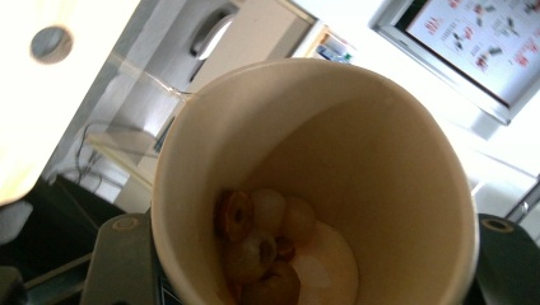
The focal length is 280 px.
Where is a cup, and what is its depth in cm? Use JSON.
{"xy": [355, 146], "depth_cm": 11.4}
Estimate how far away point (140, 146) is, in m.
1.606
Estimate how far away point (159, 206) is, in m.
0.066
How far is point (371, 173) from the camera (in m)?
0.111
